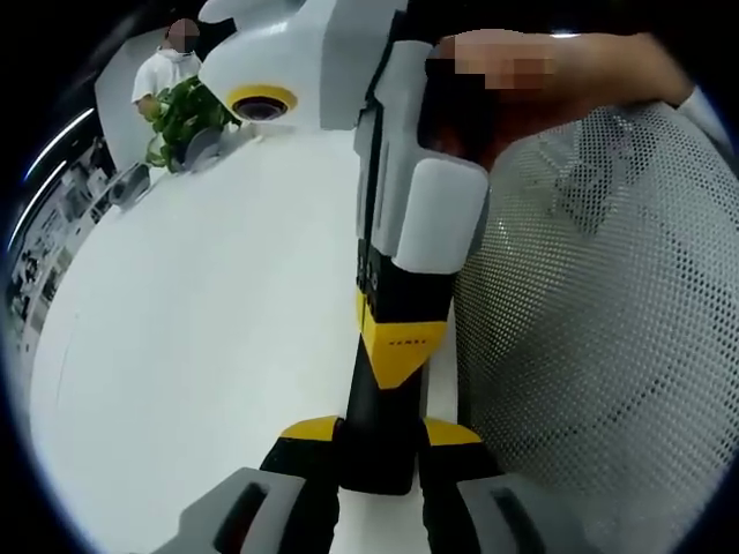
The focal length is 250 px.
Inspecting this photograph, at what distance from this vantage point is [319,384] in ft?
0.448

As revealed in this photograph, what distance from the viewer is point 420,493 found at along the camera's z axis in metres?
0.097

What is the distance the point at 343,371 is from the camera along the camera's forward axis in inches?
5.59

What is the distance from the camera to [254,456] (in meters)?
0.107

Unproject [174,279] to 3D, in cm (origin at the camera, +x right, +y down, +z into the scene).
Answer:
(-21.5, -1.5, 18.5)

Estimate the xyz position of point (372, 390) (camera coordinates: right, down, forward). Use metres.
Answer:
(-0.005, 0.047, 0.113)

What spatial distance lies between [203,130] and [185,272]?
402mm

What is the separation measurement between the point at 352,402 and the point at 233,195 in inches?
12.08

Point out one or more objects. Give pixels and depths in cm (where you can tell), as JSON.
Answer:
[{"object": "slim black remote control", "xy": [375, 453], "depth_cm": 9.1}, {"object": "leafy plant", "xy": [185, 121]}, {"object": "white table", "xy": [208, 334], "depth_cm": 15.3}, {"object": "person", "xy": [171, 65]}]

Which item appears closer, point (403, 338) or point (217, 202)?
point (403, 338)

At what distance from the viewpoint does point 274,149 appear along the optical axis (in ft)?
1.183

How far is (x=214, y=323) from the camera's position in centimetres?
15.8

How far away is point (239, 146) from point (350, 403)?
22.77 inches

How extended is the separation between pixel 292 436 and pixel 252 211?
0.248 meters

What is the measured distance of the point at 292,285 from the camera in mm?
179

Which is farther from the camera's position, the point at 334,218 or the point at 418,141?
the point at 334,218

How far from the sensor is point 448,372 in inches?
5.45

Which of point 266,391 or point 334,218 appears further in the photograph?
point 334,218
